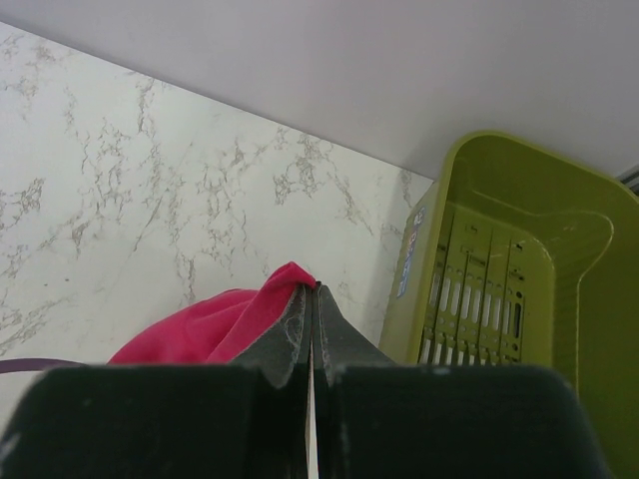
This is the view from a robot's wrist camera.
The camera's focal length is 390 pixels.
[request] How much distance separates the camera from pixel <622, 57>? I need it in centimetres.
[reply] 38.4 centimetres, roughly.
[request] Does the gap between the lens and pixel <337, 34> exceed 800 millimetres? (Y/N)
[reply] N
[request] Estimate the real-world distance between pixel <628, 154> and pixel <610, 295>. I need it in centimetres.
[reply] Approximately 17.6 centimetres.
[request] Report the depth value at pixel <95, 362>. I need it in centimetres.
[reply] Looks like 43.9 centimetres.
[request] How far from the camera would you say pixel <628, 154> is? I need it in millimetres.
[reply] It's 476 millimetres away.
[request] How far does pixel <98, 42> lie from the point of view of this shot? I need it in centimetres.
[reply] It's roughly 58.1 centimetres from the lens.
